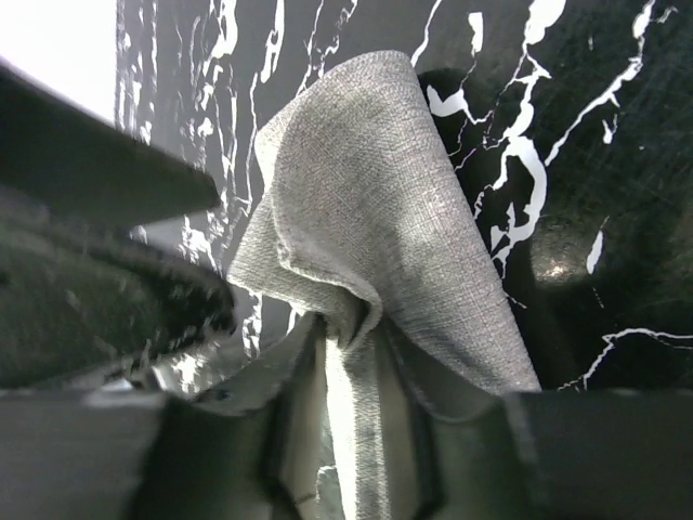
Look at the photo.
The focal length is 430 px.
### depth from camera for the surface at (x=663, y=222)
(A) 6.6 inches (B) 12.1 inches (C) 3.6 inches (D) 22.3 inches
(C)

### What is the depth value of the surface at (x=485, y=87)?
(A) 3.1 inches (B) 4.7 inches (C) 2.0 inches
(B)

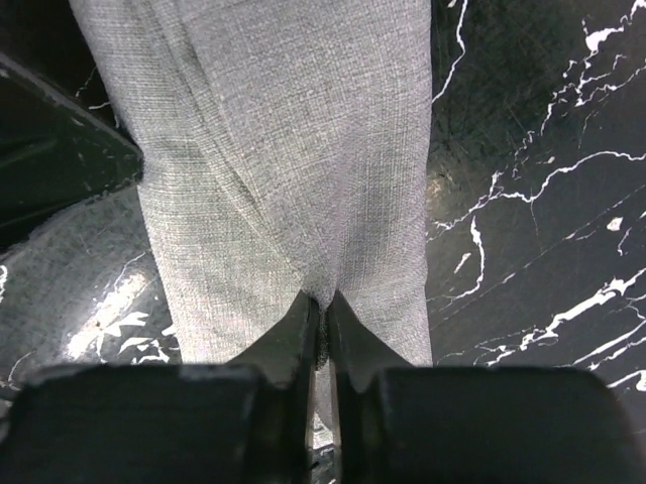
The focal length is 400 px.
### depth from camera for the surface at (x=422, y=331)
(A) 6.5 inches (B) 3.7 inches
(A)

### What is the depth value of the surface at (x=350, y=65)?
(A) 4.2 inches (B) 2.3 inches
(A)

